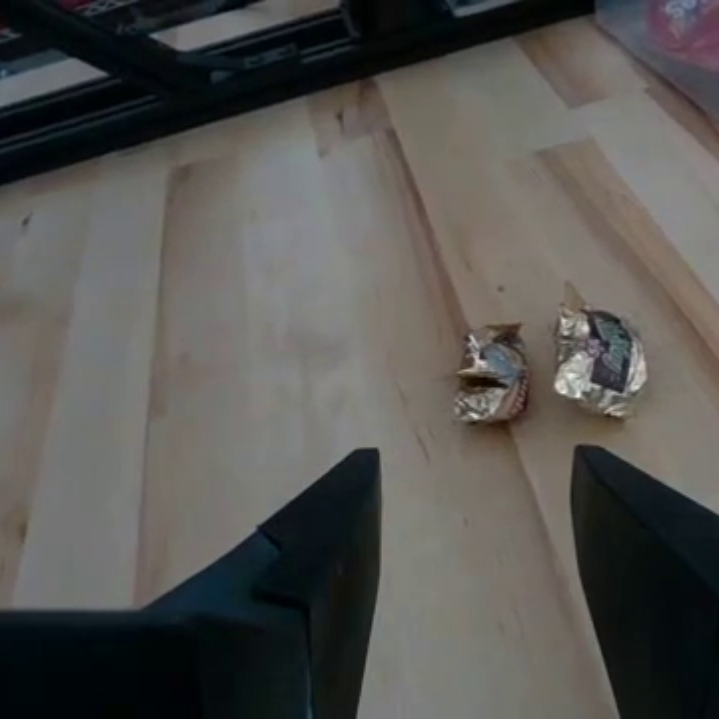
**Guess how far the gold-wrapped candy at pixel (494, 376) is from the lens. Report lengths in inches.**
8.9 inches

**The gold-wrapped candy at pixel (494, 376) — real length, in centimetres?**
3.5 centimetres

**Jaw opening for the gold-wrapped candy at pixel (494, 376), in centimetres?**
2.5 centimetres

